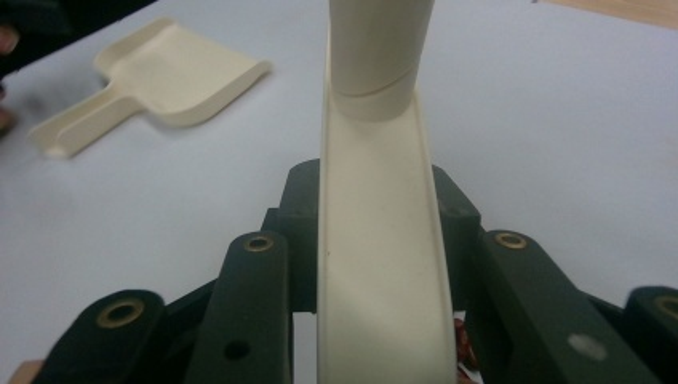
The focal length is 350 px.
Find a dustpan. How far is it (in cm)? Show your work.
Pixel: (178, 76)
Opposite edges: (39, 148), (222, 47)
Size in pixels = √((222 − 39)² + (148 − 47)²) = 209 px
Actual size ≈ 18.4 cm
Depth = focal length × actual size ÷ size in pixels = 350 × 18.4 ÷ 209 = 30.8 cm
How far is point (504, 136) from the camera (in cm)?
23.4
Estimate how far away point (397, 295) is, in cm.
6.9
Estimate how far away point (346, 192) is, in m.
0.082
